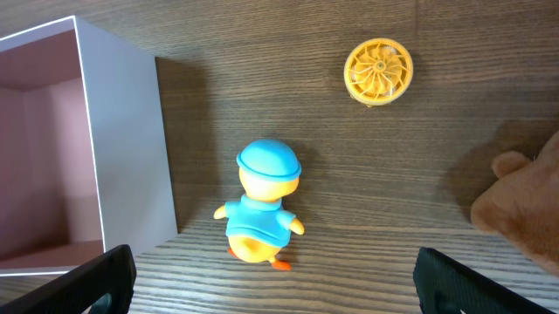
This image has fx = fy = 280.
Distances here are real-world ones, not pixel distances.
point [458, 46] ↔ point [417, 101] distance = 53 mm.
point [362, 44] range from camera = 225 mm.
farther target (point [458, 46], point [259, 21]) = Point [259, 21].
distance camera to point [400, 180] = 241 mm.
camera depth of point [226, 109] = 277 mm.
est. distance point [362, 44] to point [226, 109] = 135 mm.
